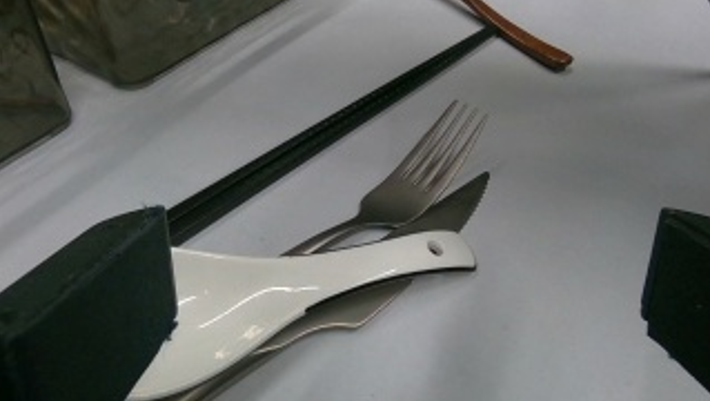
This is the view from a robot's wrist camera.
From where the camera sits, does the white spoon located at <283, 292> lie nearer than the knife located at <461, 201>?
yep

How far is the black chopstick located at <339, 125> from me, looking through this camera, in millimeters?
About 222 mm.

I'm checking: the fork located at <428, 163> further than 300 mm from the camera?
nope

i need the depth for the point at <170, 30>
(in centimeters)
Maybe 22.5 cm.

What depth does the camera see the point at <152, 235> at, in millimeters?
80 mm, roughly.

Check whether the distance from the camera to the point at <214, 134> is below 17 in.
yep

